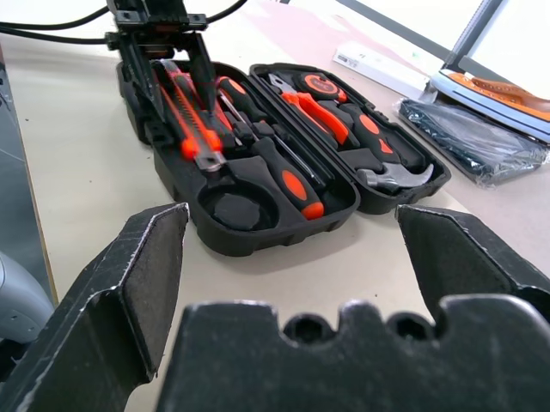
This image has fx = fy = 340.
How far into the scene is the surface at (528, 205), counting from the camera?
The surface at (528, 205) sits about 42.9 centimetres away.
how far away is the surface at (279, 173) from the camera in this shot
Looks like 27.3 centimetres.
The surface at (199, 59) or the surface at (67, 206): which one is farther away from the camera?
My answer is the surface at (199, 59).
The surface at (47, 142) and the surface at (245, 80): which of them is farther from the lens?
The surface at (245, 80), it's more distant.
